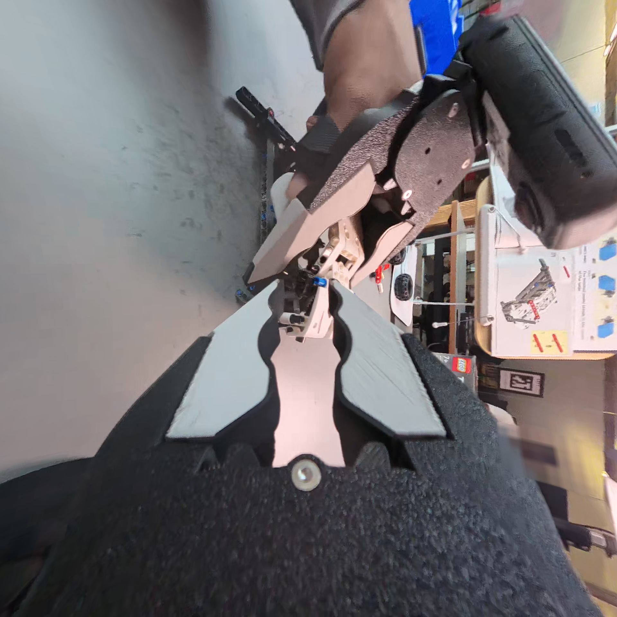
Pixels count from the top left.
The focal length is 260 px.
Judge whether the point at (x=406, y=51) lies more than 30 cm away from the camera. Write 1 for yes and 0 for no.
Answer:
0
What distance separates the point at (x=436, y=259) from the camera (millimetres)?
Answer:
1741 mm
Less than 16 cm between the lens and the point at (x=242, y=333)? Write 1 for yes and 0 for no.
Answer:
1
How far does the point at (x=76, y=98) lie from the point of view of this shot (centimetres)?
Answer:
12.7 cm
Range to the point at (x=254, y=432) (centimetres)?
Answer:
7.0 cm
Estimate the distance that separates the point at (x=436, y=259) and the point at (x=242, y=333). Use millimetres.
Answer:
1899 mm
